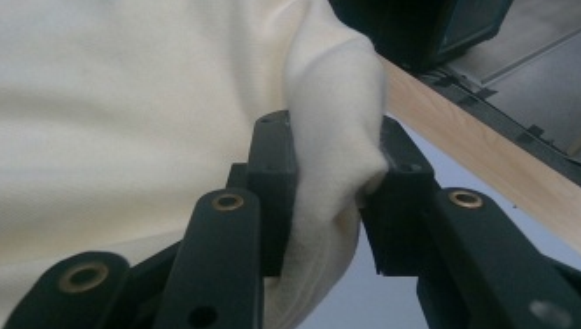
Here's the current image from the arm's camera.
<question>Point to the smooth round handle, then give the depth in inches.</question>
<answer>not in frame</answer>
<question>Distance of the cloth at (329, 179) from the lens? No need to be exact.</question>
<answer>3 inches</answer>
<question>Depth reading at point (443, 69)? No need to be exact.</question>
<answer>68 inches</answer>
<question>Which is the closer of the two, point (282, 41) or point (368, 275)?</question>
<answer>point (282, 41)</answer>
